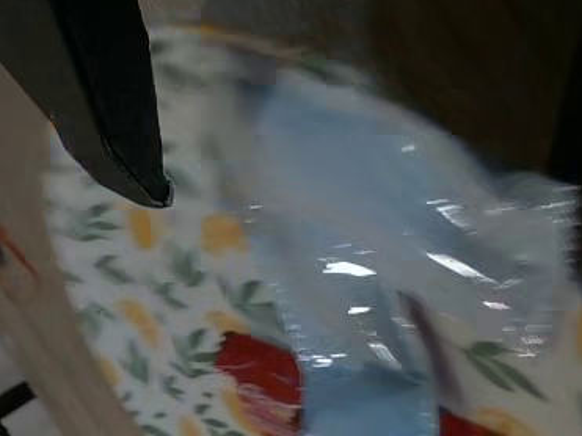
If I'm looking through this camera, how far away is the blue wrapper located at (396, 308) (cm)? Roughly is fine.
about 14 centimetres

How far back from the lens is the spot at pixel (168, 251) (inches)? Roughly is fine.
about 8 inches

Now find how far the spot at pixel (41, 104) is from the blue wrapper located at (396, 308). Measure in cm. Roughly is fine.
about 9 centimetres

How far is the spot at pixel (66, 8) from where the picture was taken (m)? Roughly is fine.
about 0.07 metres

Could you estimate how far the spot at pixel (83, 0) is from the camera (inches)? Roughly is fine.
about 3 inches

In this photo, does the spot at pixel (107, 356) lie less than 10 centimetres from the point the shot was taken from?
no

